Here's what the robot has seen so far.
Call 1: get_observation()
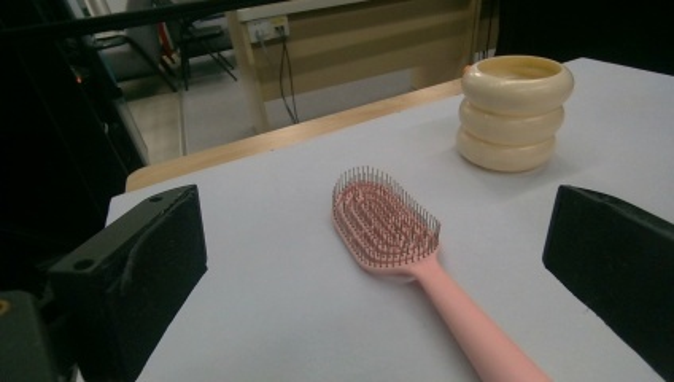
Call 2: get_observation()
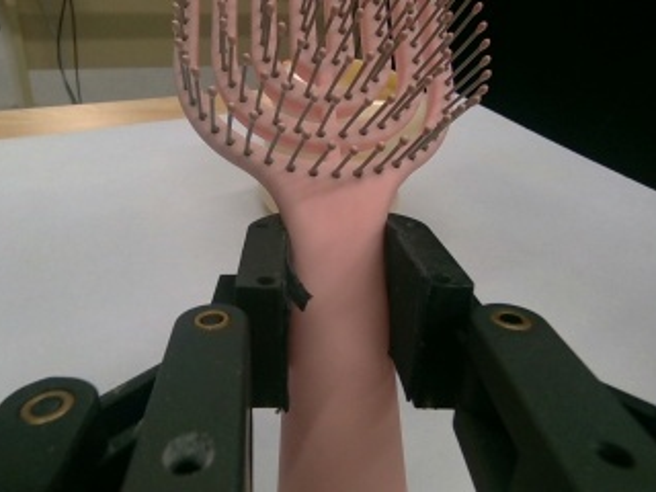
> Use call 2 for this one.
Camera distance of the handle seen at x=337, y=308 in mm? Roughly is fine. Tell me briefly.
Somewhere near 87mm.
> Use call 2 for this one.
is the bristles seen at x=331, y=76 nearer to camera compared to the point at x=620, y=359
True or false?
true
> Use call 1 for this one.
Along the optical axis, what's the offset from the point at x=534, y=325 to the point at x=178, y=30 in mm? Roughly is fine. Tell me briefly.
The point at x=178, y=30 sits 2802mm further back.
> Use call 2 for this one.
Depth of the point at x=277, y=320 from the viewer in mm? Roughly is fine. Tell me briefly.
Depth: 73mm.
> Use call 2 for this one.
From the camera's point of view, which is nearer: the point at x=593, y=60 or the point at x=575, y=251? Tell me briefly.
The nearer one is the point at x=575, y=251.
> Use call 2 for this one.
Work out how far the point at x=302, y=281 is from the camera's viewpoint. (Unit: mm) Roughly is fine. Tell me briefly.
I'd say 91mm.
